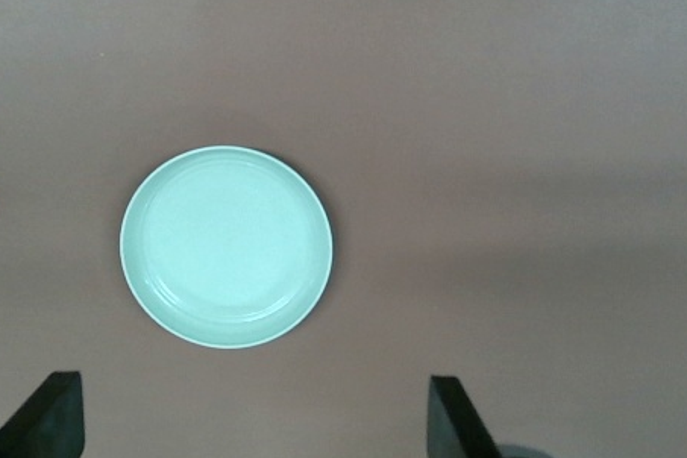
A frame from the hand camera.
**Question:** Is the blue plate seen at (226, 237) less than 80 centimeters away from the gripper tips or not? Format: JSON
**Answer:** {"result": true}

